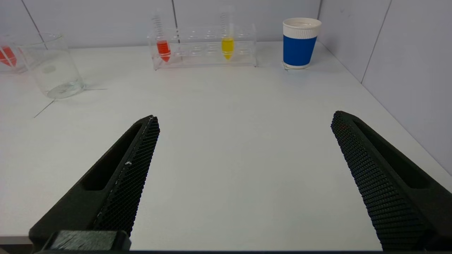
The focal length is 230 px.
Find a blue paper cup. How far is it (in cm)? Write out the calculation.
Location: (300, 27)
Edges: (302, 17), (302, 68)
Apparent size = 68 - 17 = 51 px
Physical size: about 10.7 cm
Distance from the camera = focal length * physical size / apparent size = 230 * 10.7 / 51 = 48.3 cm
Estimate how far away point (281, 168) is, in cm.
28.2
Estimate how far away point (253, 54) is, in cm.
55.4
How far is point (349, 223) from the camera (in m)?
0.22
